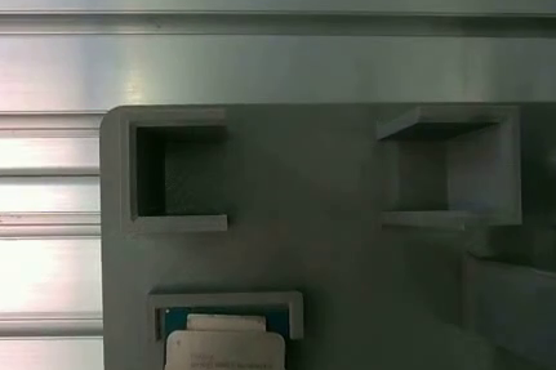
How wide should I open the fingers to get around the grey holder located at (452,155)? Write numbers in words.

Five centimetres

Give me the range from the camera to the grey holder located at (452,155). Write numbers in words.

Nineteen centimetres

